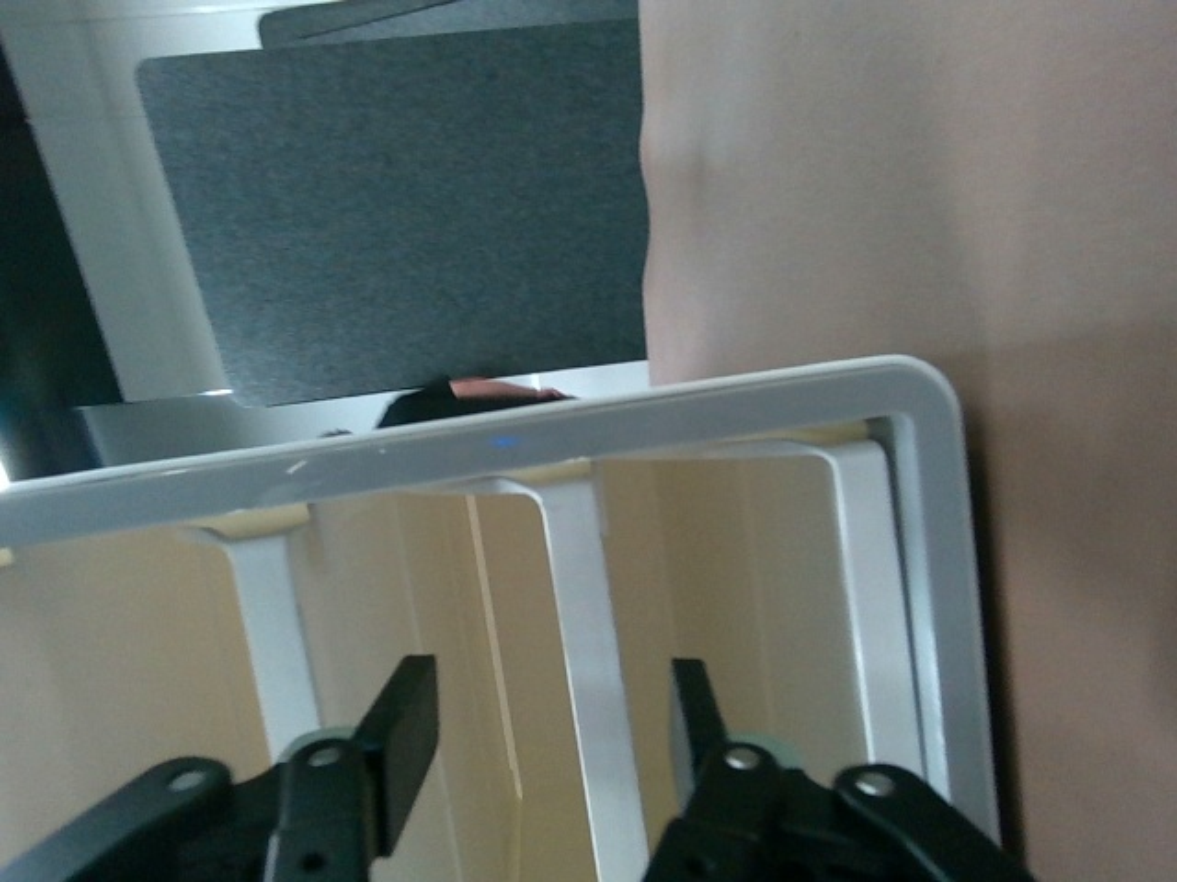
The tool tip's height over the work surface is 0.10 m.
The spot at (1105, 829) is 0.00 m above the work surface.
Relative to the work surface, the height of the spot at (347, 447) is 0.14 m.
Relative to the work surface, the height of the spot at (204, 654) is 0.18 m.
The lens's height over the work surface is 0.10 m.
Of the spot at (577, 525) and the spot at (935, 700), the spot at (577, 525) is higher.
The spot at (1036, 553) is 0.00 m above the work surface.
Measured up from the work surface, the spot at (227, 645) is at 0.18 m.
